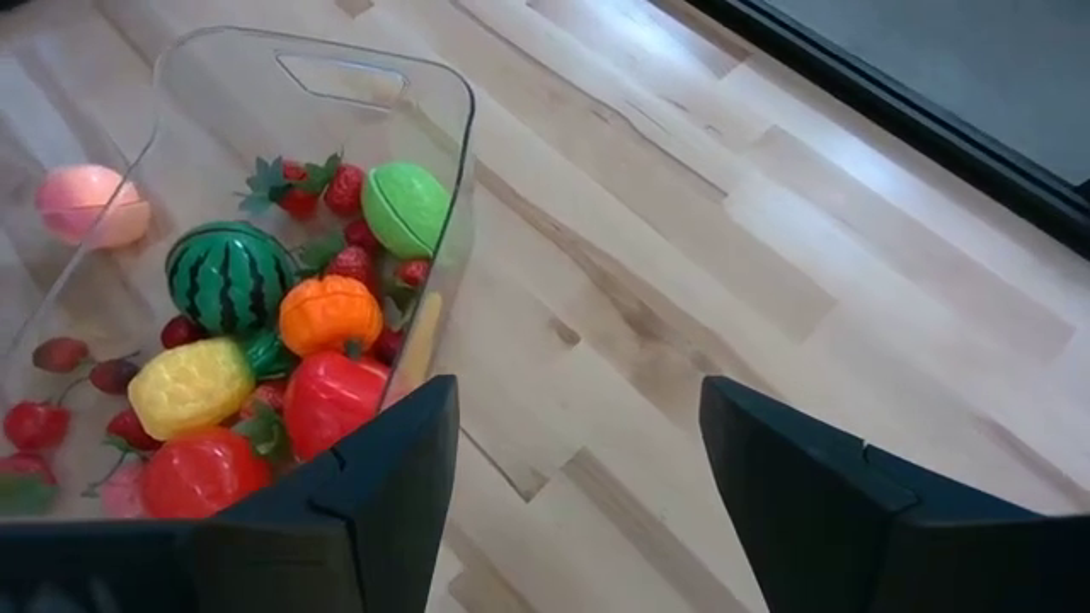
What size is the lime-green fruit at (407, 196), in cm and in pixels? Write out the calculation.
Physical size ≈ 5.8 cm
Endpoints: (398, 256), (413, 163)
Size in the image = √((413 - 398)² + (256 - 163)²) = 94 px
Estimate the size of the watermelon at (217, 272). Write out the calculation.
Physical size ≈ 5.9 cm
Endpoints: (171, 249), (277, 302)
Size in the image = √((277 - 171)² + (302 - 249)²) = 119 px
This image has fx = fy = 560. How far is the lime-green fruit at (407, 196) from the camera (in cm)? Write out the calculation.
Depth = focal length × physical size / size in the image = 560 × 5.8 / 94 = 34.6 cm
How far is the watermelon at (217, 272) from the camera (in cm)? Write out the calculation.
Depth = focal length × physical size / size in the image = 560 × 5.9 / 119 = 27.8 cm
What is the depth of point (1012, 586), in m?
0.046
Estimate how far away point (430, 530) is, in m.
0.085
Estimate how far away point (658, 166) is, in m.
0.383
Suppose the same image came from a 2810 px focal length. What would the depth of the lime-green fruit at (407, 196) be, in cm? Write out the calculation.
Depth = focal length × physical size / size in the image = 2810 × 5.8 / 94 = 173.4 cm
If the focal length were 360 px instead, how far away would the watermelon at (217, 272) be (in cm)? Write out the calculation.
Depth = focal length × physical size / size in the image = 360 × 5.9 / 119 = 17.8 cm
